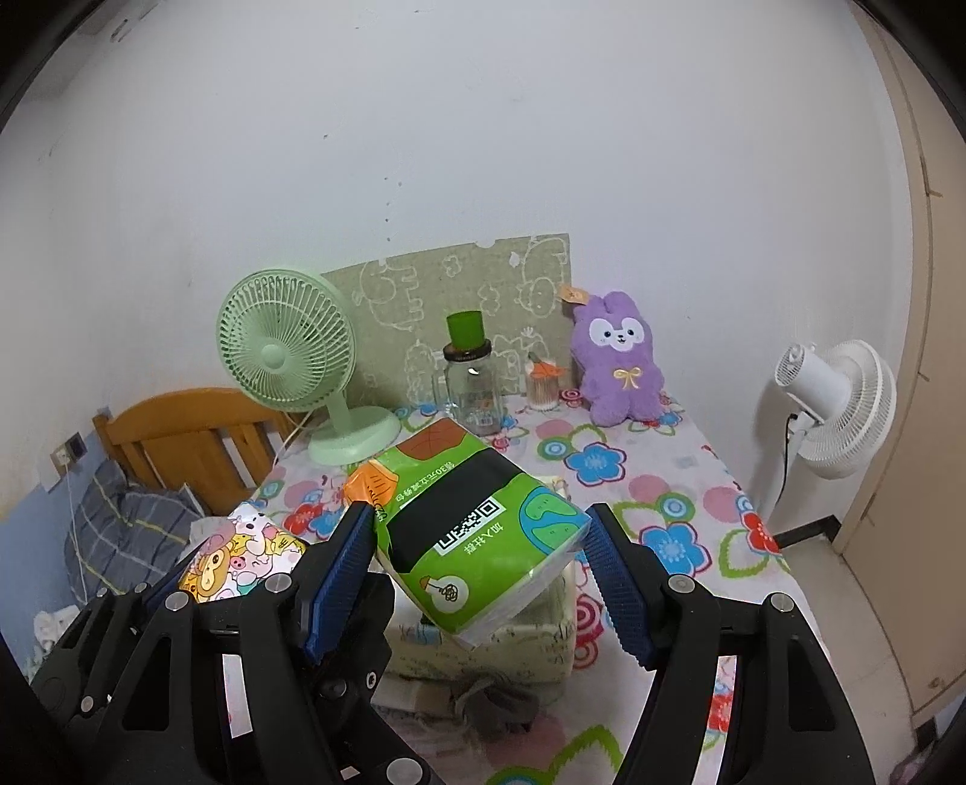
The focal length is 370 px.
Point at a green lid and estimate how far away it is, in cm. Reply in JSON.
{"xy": [466, 330], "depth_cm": 51.4}
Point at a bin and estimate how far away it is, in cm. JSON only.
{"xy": [532, 640], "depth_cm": 19.1}
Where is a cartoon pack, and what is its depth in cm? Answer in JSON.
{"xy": [242, 556], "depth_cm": 10.8}
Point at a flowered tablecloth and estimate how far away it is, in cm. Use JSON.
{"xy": [665, 483], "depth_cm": 41.3}
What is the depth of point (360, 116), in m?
0.460
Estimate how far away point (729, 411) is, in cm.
68.9
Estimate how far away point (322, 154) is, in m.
0.493
